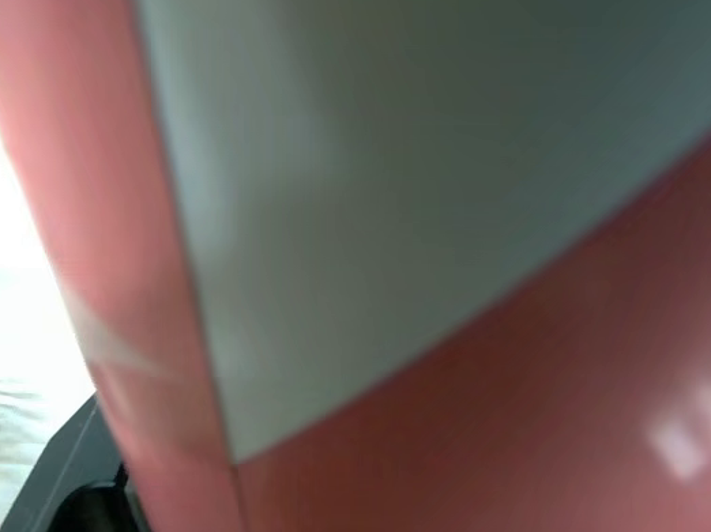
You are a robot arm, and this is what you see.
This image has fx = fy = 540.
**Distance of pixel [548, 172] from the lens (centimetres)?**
roughly 7.0cm

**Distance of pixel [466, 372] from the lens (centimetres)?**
roughly 6.2cm

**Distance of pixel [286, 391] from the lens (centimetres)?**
roughly 6.0cm

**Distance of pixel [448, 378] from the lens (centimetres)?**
roughly 6.1cm

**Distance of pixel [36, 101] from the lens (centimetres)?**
roughly 5.9cm

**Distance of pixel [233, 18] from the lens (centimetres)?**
roughly 7.0cm

